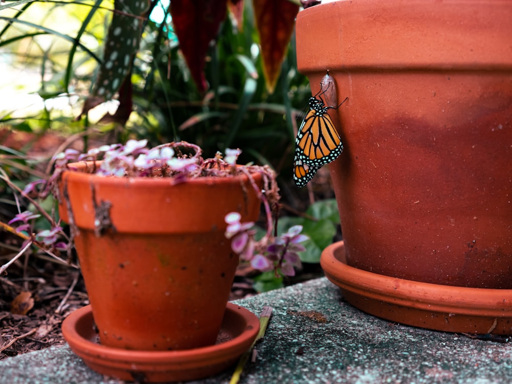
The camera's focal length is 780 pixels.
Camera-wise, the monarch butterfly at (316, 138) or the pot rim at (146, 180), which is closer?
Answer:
The pot rim.
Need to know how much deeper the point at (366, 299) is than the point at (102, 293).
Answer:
0.107 m.
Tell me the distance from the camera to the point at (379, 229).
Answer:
0.535 m.
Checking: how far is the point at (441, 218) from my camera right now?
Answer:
0.511 m.
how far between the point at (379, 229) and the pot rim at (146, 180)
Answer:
0.191 m.
